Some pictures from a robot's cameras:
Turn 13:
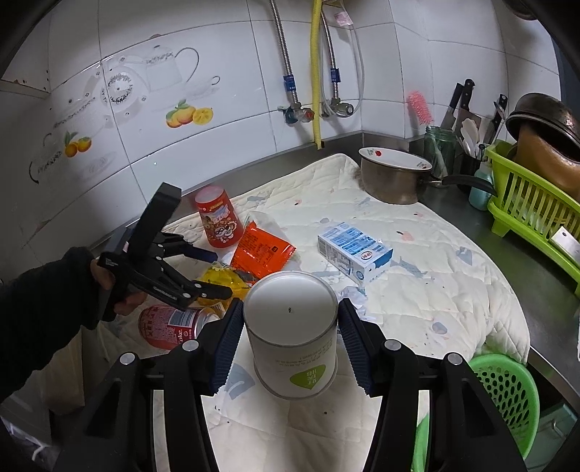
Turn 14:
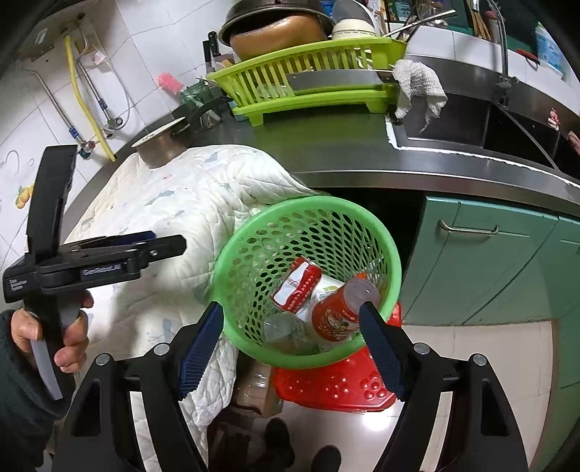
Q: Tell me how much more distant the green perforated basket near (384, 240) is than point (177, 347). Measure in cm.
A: The green perforated basket near (384, 240) is farther by 21.1 centimeters.
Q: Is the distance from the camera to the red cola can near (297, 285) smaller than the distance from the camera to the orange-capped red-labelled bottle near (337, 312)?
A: no
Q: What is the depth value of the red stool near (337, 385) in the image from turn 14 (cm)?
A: Estimated at 39.7 centimeters.
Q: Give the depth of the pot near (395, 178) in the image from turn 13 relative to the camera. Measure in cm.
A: 42.3 centimeters or so.
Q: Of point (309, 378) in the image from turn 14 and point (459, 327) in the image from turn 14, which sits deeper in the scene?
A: Point (459, 327) in the image from turn 14 sits farther back.
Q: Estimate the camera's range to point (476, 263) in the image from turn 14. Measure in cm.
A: That's 36.3 centimeters.
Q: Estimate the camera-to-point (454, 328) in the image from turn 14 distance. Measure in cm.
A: Somewhere near 69.0 centimeters.
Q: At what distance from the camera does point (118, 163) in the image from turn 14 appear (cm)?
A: Its depth is about 55.0 centimeters.
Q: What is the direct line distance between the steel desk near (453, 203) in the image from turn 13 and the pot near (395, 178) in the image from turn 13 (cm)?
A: Somewhere around 20.0 centimeters.
